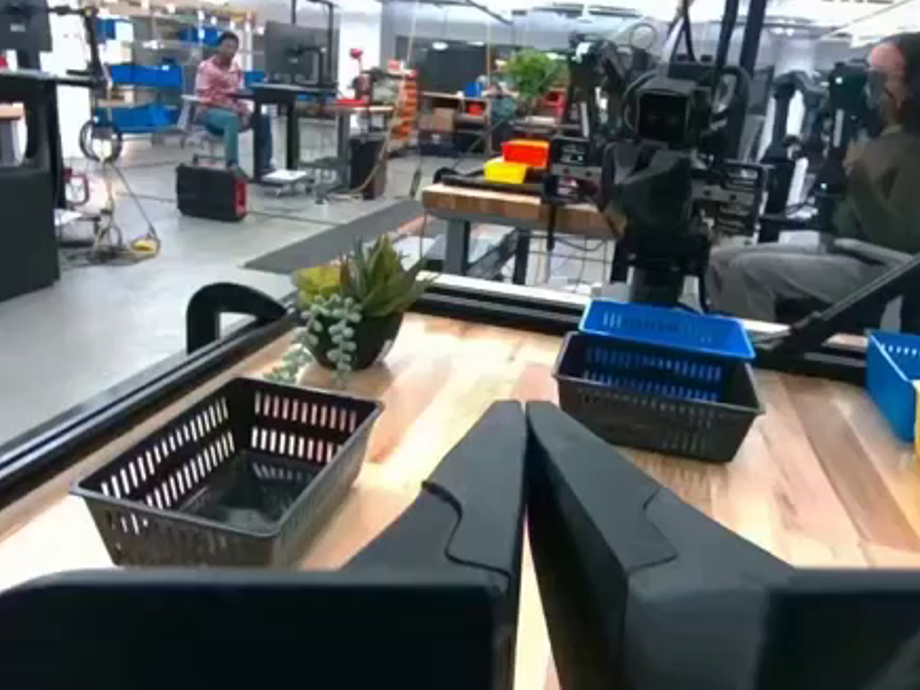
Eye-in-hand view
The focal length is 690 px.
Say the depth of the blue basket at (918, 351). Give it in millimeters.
660
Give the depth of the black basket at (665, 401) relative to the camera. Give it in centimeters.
49.4
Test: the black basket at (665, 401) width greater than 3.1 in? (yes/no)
Yes.
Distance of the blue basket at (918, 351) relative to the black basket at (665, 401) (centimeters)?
34.0
